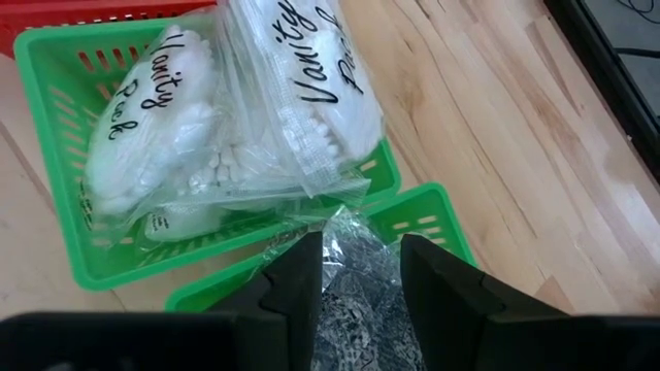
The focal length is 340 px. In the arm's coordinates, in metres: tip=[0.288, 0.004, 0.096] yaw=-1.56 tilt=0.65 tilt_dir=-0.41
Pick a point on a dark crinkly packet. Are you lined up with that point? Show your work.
Dark crinkly packet: at (360, 294)
Going straight down, the gripper lands at: (294, 253)
Gap right in the picture ~ 0.016 m
Gap up in the picture ~ -0.020 m
Picture right, in the arm's axes = (cos(yaw), sin(yaw)) = (cos(-1.56), sin(-1.56)) = (0.011, -1.000)
Picture up, in the arm's axes = (-sin(yaw), cos(yaw)) = (1.000, 0.011)
Move = gap right * picture right + gap up * picture up = 0.016 * (0.011, -1.000) + (-0.020) * (1.000, 0.011) = (-0.020, -0.016) m
Goal = tip + move = (0.288, 0.004) + (-0.020, -0.016) = (0.268, -0.012) m
Length of the move = sqrt((-0.020)**2 + (-0.016)**2) = 0.026 m
Lined up (within 0.02 m)? 0.026 >= 0.02, so no
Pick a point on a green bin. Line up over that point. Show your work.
Green bin: at (438, 210)
Going straight down, the gripper lands at: (294, 253)
Gap right in the picture ~ 0.073 m
Gap up in the picture ~ 0.023 m
Picture right, in the arm's axes = (cos(yaw), sin(yaw)) = (cos(-1.56), sin(-1.56)) = (0.011, -1.000)
Picture up, in the arm's axes = (-sin(yaw), cos(yaw)) = (1.000, 0.011)
Move = gap right * picture right + gap up * picture up = 0.073 * (0.011, -1.000) + 0.023 * (1.000, 0.011) = (0.024, -0.073) m
Goal = tip + move = (0.288, 0.004) + (0.024, -0.073) = (0.312, -0.069) m
Length of the move = sqrt(0.024**2 + (-0.073)**2) = 0.077 m
Lined up already (within 0.02 m)? 0.077 >= 0.02, so no
